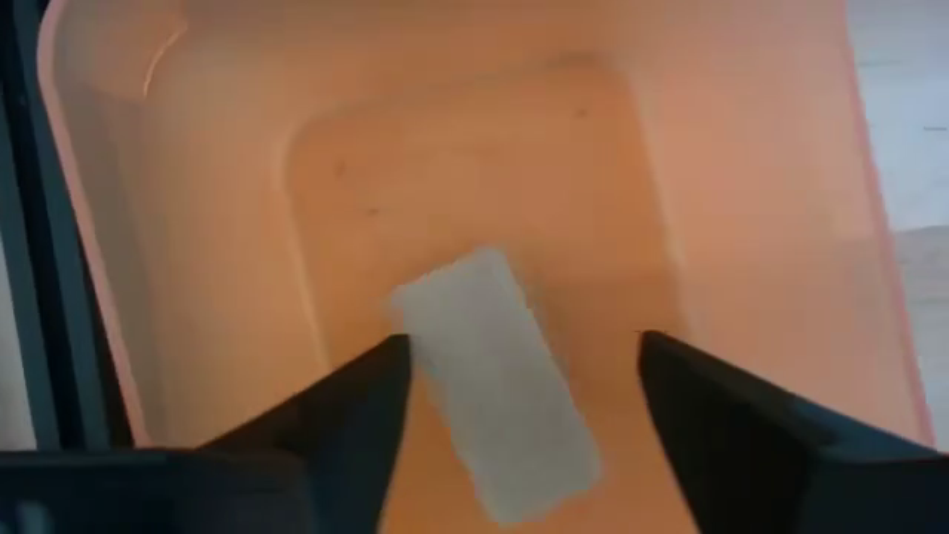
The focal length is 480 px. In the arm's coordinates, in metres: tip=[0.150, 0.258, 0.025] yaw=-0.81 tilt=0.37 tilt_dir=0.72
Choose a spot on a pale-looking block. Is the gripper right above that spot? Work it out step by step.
Pale-looking block: at (497, 377)
Where the gripper would land: (517, 346)
Offset right in the image ~ -0.005 m
Offset up in the image ~ -0.009 m
Image right, in the arm's axes = (cos(yaw), sin(yaw)) = (cos(-0.81), sin(-0.81)) = (0.689, -0.724)
Image up, in the arm's axes = (-sin(yaw), cos(yaw)) = (0.724, 0.689)
Move = offset right * image right + offset up * image up = -0.005 * (0.689, -0.724) + (-0.009) * (0.724, 0.689) = (-0.010, -0.003) m
Goal = tip + move = (0.150, 0.258) + (-0.010, -0.003) = (0.140, 0.255) m
Distance to move = sqrt((-0.010)**2 + (-0.003)**2) = 0.010 m
Lined up (within 0.02 m)? 0.010 < 0.02, so yes
